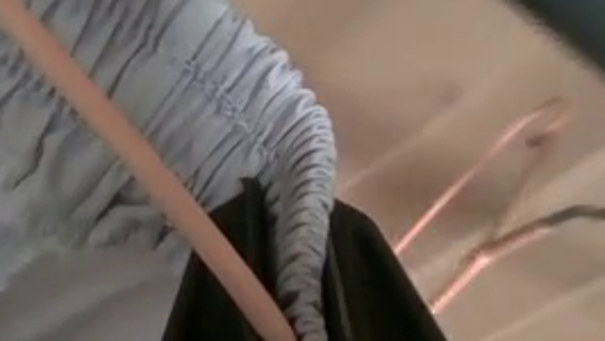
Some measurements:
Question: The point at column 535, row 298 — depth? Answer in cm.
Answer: 78.6 centimetres

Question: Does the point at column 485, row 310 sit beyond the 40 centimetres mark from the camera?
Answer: Yep

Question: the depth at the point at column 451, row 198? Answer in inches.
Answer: 24.6 inches

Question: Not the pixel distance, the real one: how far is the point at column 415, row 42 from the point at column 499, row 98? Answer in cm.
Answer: 8.9 centimetres

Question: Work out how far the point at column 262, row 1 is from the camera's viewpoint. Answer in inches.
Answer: 17.2 inches

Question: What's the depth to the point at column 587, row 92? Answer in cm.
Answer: 54.0 centimetres

